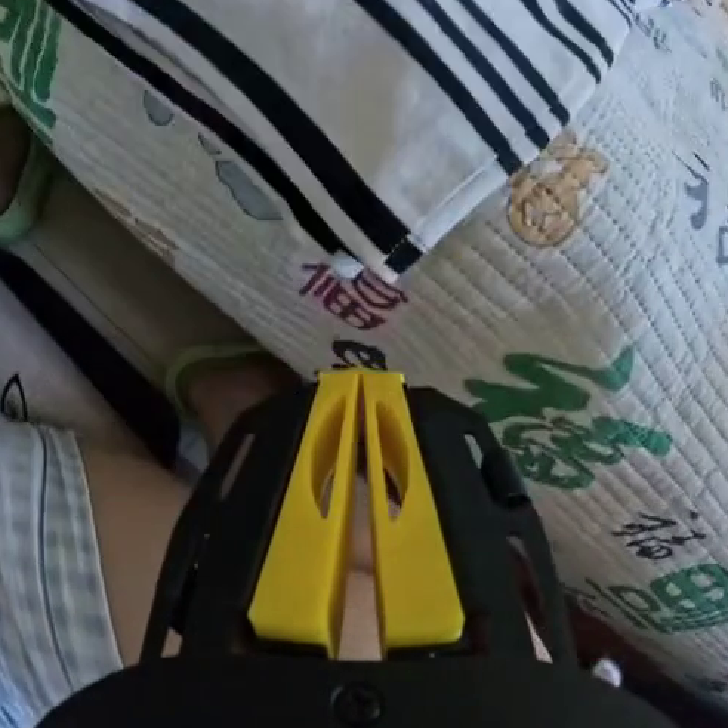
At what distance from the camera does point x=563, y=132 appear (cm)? 20.4
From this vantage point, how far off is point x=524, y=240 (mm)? 226
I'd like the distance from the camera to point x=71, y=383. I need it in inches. 19.9
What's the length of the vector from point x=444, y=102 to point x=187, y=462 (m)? 0.599
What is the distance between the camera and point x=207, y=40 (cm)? 17.1
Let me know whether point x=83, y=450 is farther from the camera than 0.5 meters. Nope
